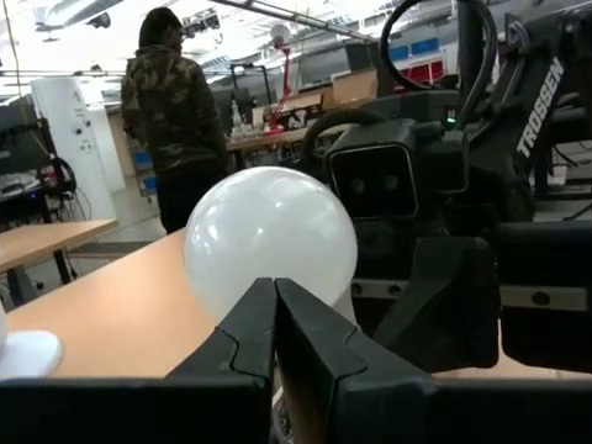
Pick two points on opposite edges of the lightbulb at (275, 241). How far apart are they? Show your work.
Actual span ≈ 6.1 cm
Edge pixels: (184, 249), (355, 234)
Span in the image = √((355 - 184)² + (249 - 234)²) = 172 px
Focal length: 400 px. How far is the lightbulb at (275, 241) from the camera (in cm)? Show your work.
Distance from the camera = focal length · actual span / span in the image = 400 · 6.1 / 172 = 14.2 cm
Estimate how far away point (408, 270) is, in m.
0.209
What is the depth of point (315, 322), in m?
0.077
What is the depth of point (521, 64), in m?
0.344
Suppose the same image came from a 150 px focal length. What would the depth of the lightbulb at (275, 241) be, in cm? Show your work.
Distance from the camera = focal length · actual span / span in the image = 150 · 6.1 / 172 = 5.3 cm
